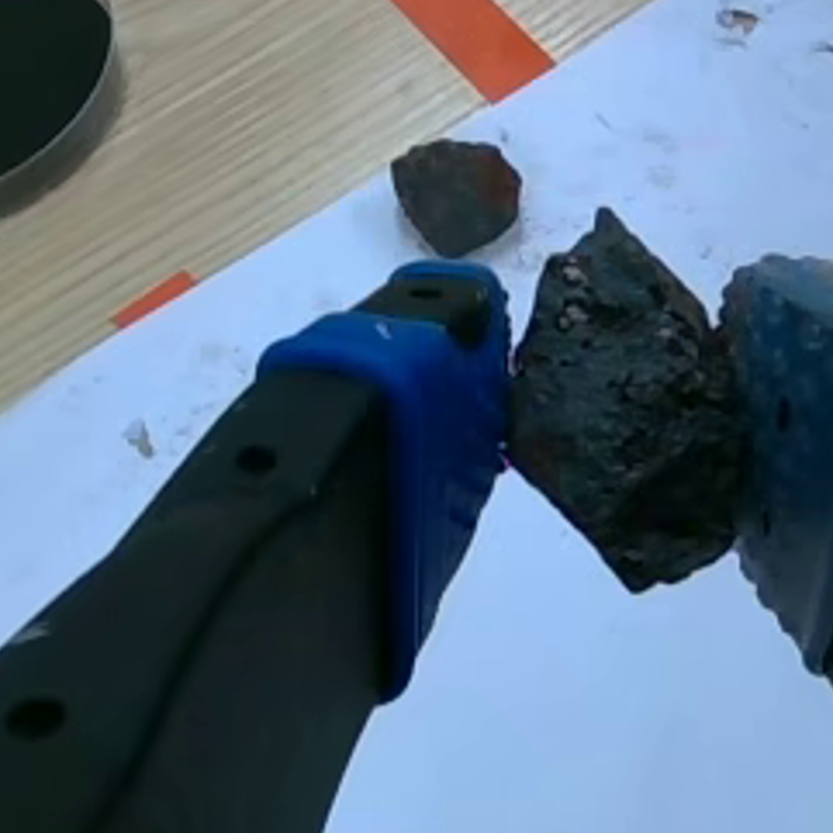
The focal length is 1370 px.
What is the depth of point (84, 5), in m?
0.344
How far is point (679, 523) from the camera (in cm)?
13.6
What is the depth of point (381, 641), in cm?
11.9
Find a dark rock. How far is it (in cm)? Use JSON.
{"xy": [627, 375], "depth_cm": 13.3}
